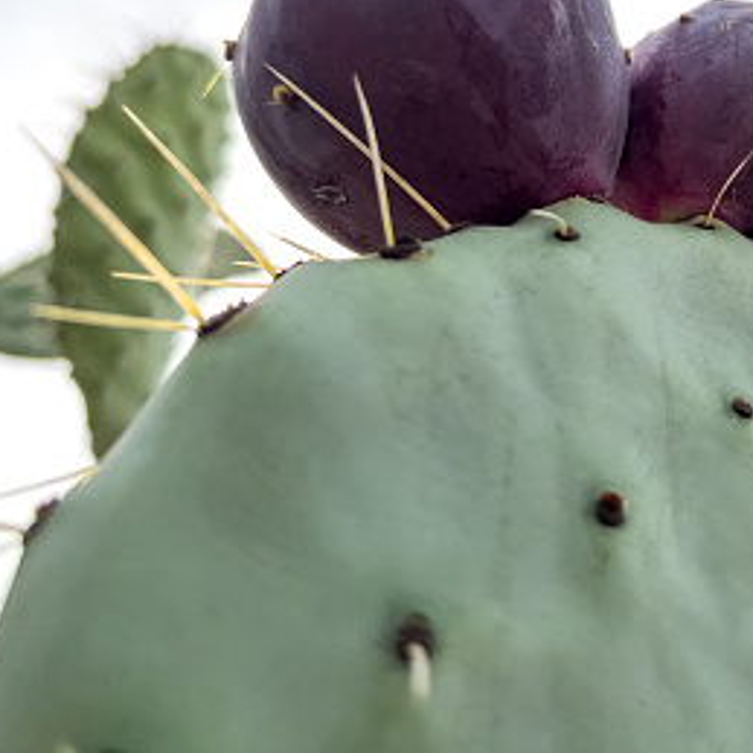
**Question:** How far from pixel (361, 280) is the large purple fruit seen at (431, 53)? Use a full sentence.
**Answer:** The vector from the large purple fruit seen at (431, 53) to pixel (361, 280) has a length of 4.0cm.

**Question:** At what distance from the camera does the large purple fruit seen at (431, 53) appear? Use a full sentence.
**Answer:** The range from the camera to the large purple fruit seen at (431, 53) is 26.3cm.

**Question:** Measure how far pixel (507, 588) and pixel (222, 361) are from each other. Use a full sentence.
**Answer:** The segment joining pixel (507, 588) and pixel (222, 361) has a length of 4.2cm.

